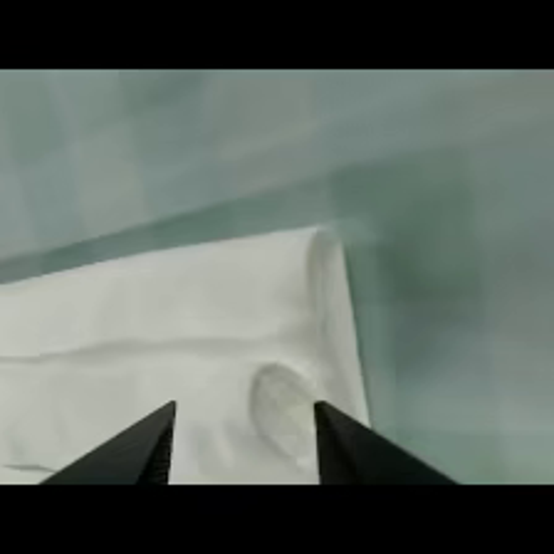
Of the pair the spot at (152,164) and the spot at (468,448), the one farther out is the spot at (152,164).
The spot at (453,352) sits 167 mm from the camera.
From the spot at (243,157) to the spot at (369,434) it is 100 mm.
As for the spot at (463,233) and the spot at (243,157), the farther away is the spot at (243,157).
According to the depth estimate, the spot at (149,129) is 218 mm from the camera.
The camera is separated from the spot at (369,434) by 164 mm.
